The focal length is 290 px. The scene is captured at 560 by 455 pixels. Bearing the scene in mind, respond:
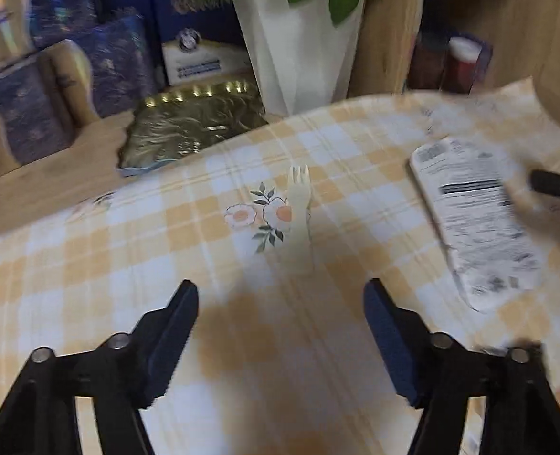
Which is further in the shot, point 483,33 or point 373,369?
point 483,33

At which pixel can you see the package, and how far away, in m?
(472,218), 0.218 m

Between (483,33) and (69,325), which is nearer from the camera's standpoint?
(69,325)

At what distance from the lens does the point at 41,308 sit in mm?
181

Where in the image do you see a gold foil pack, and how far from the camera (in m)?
(191, 127), 0.384 m

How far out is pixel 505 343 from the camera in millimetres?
164

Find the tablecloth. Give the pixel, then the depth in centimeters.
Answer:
(90, 270), 20.8 centimeters

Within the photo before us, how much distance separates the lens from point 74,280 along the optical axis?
7.93 inches

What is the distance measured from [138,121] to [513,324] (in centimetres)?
52.8

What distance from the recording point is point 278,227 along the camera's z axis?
0.239 meters

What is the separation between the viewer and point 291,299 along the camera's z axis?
0.200 meters

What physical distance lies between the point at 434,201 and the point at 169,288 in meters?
0.228

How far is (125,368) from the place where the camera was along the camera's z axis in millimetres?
66

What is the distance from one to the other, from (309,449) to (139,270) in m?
0.175

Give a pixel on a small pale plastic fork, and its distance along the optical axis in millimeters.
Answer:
(299,213), 248 millimeters

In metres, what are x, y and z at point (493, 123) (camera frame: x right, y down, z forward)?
(0.353, -0.163, 0.366)

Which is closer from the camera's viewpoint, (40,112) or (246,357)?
(246,357)

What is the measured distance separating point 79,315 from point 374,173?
297 mm

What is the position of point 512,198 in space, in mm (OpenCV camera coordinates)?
(270, -27, 261)

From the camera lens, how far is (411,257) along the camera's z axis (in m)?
0.219

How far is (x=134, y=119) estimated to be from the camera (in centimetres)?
40.3
